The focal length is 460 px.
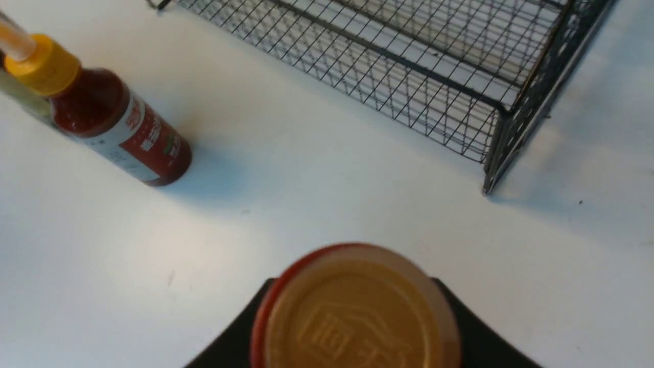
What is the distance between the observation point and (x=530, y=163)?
1.102 feet

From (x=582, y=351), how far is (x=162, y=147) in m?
0.310

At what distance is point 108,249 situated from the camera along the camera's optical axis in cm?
36.2

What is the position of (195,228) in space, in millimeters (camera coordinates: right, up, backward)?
(-109, -28, -357)

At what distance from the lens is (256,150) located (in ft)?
1.235

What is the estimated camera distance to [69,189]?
1.284 feet

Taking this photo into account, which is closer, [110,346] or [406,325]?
[406,325]

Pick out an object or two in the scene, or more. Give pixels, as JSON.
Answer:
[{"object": "gold cap", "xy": [357, 312]}]

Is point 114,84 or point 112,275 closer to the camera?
point 114,84

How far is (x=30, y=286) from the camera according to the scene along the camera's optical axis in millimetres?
360

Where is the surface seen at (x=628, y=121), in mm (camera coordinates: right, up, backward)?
(211, 52, -338)

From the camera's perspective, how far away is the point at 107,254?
1.184 ft

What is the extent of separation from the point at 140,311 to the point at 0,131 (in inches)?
9.48

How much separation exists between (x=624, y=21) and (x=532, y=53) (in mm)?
82

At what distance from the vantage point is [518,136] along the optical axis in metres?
0.304

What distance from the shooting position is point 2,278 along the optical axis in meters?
0.367

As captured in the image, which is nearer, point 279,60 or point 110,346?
point 110,346

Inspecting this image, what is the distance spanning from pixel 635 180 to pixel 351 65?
9.04 inches
